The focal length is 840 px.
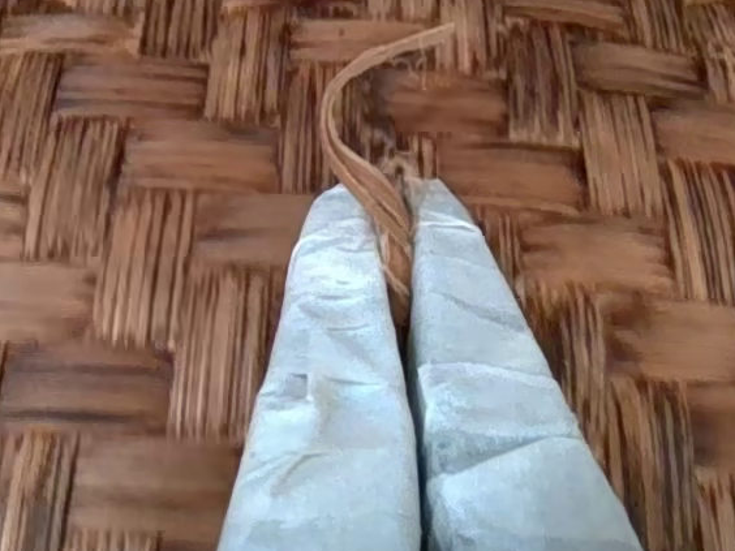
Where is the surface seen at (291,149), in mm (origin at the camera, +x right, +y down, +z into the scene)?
(-14, -23, 154)

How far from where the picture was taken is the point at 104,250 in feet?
0.475

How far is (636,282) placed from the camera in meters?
0.155

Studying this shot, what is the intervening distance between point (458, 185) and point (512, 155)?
0.013 metres

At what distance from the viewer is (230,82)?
0.159 m

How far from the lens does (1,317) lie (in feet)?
0.460

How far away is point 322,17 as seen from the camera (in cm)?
16.6

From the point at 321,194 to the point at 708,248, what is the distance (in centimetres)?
7.2

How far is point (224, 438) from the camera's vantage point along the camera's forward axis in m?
0.136

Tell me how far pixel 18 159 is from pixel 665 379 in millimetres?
121

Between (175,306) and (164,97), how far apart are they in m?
0.042

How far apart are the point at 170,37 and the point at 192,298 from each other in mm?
54

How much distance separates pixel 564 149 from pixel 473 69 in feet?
0.078

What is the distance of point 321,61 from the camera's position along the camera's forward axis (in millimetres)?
163

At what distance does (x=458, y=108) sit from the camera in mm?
164

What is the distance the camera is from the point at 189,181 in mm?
150

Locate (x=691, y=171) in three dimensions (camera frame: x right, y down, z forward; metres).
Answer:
(0.062, -0.020, 0.164)

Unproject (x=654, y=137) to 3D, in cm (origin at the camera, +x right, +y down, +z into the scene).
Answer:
(5.6, -2.7, 16.6)
